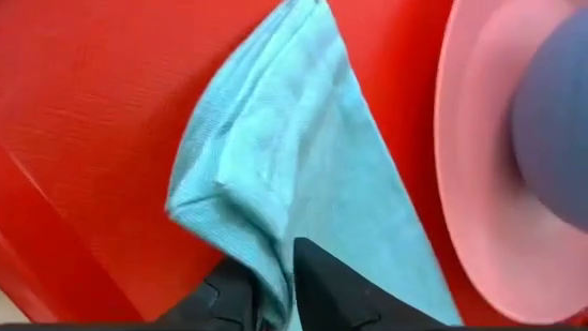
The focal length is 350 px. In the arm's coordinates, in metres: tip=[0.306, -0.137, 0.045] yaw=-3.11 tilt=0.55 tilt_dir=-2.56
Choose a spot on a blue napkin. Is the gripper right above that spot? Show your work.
Blue napkin: pixel (284, 172)
Going straight down, the gripper lands at: (226, 234)
Gap right in the picture ~ 0.004 m
Gap up in the picture ~ 0.026 m
Picture right, in the arm's axes = (cos(yaw), sin(yaw)) = (cos(-3.11), sin(-3.11)) = (-1.000, -0.032)
Picture up, in the arm's axes = (-sin(yaw), cos(yaw)) = (0.032, -1.000)
Move = gap right * picture right + gap up * picture up = 0.004 * (-1.000, -0.032) + 0.026 * (0.032, -1.000) = (-0.003, -0.026) m
Target = tip + move = (0.306, -0.137) + (-0.003, -0.026) = (0.303, -0.163) m
Distance to move = sqrt((-0.003)**2 + (-0.026)**2) = 0.026 m
Lined up (within 0.02 m)? 0.026 >= 0.02, so no
